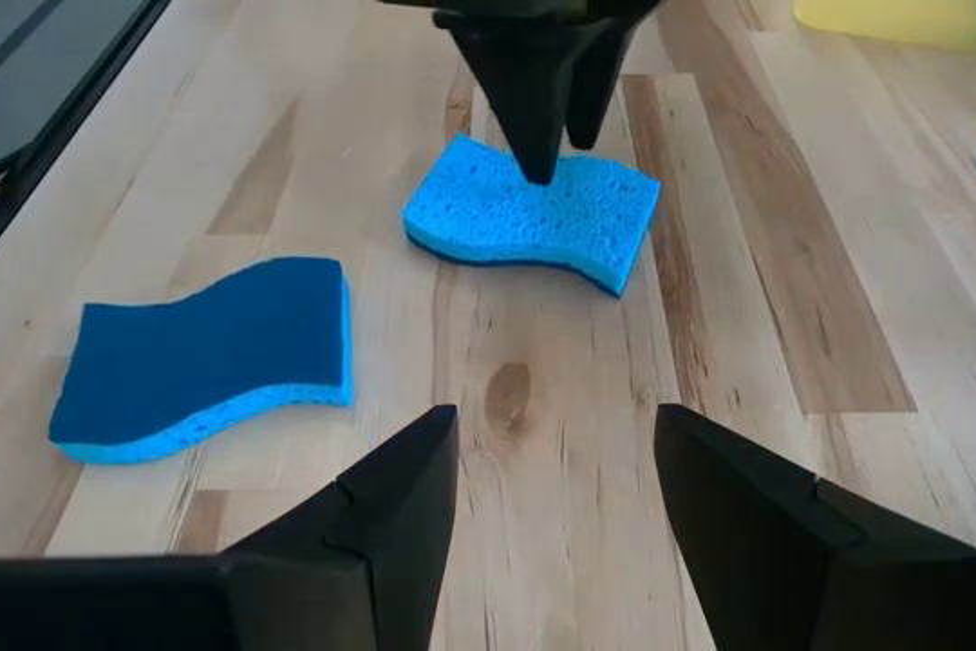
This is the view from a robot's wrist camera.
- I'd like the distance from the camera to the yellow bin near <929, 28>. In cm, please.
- About 35.5 cm.
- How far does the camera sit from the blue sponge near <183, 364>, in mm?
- About 220 mm.
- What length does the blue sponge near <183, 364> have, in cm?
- About 10.6 cm.
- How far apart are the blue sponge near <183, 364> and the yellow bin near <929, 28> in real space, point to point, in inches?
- About 17.6 in.
